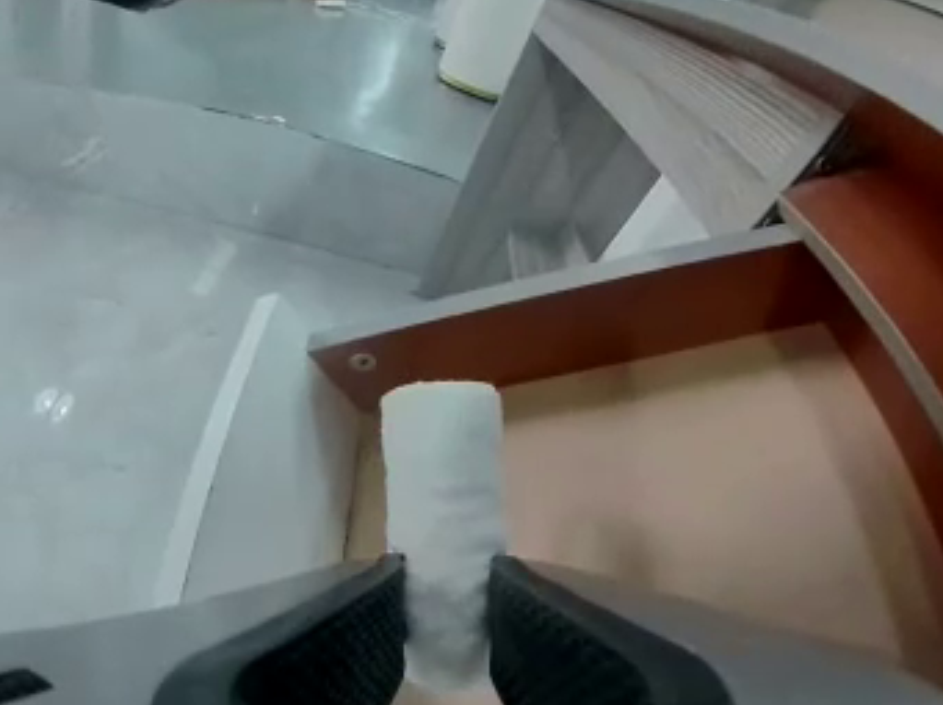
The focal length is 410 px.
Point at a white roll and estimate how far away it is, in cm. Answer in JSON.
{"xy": [443, 474], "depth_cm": 10.9}
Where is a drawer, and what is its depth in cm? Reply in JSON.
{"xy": [772, 474], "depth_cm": 13.4}
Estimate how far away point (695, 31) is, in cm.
18.1
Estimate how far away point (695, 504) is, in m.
0.140
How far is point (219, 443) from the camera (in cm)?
12.7
